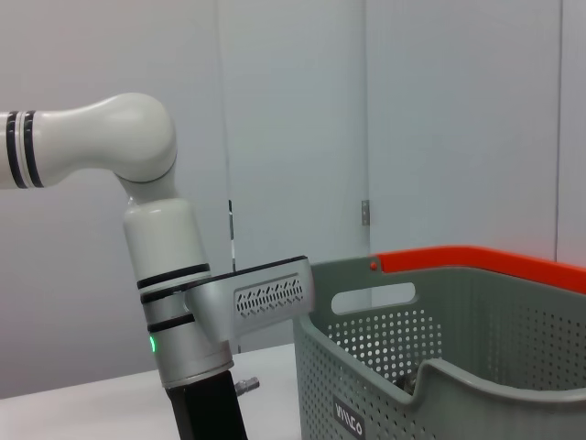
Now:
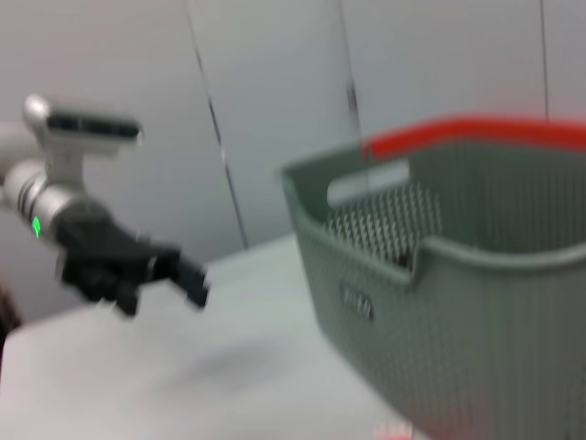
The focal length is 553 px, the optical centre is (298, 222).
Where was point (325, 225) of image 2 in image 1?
[325, 334]
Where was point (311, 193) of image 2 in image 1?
[316, 300]
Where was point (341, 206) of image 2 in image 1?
[345, 318]
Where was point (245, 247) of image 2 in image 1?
[239, 347]
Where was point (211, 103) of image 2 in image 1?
[231, 201]
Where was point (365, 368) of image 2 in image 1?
out of view
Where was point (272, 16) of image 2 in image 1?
[301, 131]
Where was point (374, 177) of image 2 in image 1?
[377, 295]
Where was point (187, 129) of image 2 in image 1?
[203, 222]
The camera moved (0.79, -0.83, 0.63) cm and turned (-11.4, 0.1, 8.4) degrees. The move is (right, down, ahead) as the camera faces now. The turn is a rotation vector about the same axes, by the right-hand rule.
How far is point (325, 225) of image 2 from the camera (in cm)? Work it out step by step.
In image 1: (325, 334)
Lens distortion: small
Corrected for the turn = (325, 334) rotated by (11.4, -0.1, -8.4) degrees = (331, 218)
Shift in y = 218 − 225 = -7 px, too small to triangulate
Depth by eye ≈ 64.9 cm
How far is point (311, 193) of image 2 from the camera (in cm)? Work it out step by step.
In image 1: (316, 300)
Lens distortion: small
Corrected for the turn = (316, 300) rotated by (11.4, -0.1, -8.4) degrees = (318, 186)
Shift in x = 318 − 311 = 7 px, too small to triangulate
Depth by eye ≈ 62.8 cm
